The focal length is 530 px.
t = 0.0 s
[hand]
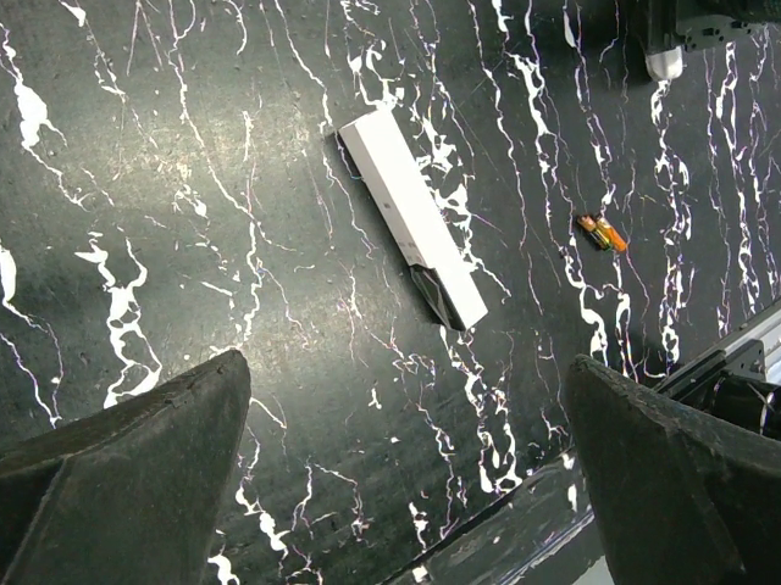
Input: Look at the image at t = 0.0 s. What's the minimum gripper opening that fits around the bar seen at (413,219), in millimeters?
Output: It's about 33 millimetres across.
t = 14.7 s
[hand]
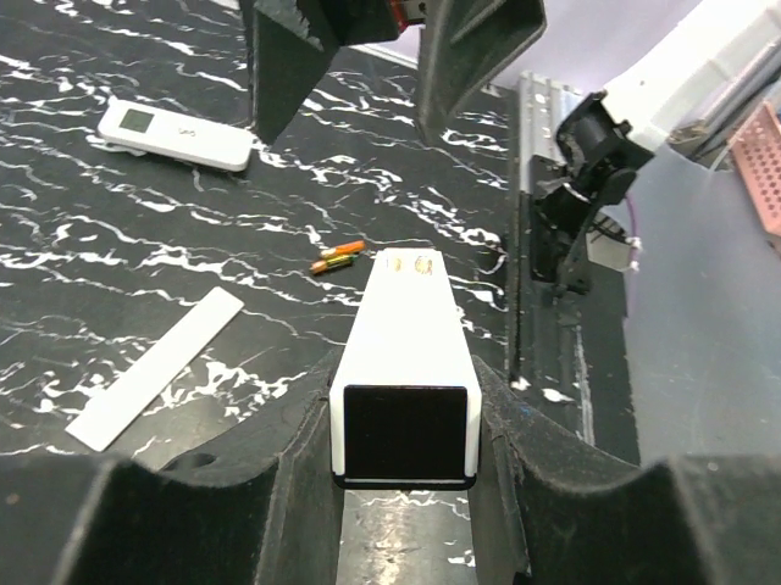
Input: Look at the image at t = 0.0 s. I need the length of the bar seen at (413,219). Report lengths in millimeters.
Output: close to 150 millimetres
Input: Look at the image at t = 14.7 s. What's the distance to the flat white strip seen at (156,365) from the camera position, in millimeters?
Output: Roughly 392 millimetres.
